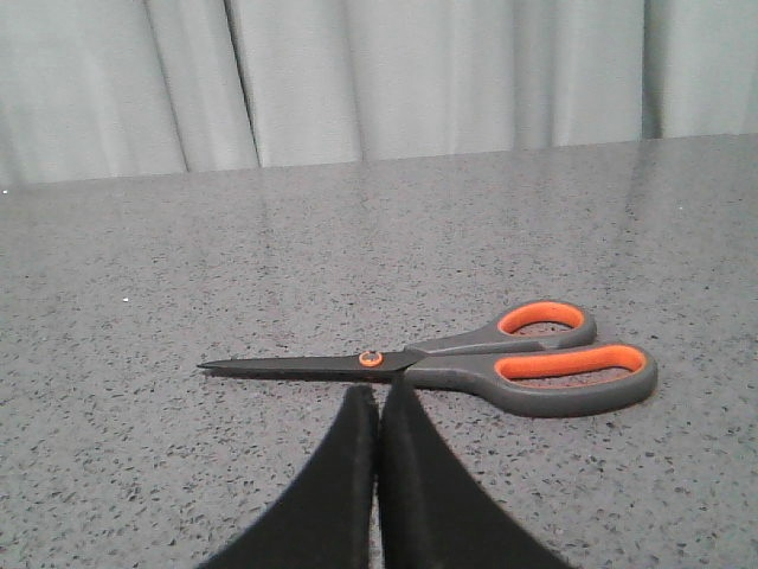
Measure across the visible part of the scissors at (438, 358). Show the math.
Actual size ≈ 17.5 cm
Opposite edges: (258, 358), (653, 358)
Apparent size = 653 − 258 = 395 px
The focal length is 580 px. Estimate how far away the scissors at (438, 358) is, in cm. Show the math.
Distance = focal length × actual size / apparent size = 580 × 17.5 / 395 = 25.7 cm
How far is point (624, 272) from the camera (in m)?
0.34
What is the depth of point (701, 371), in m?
0.26
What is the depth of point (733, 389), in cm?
24.5
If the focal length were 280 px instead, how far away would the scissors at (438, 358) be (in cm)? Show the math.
Distance = focal length × actual size / apparent size = 280 × 17.5 / 395 = 12.4 cm
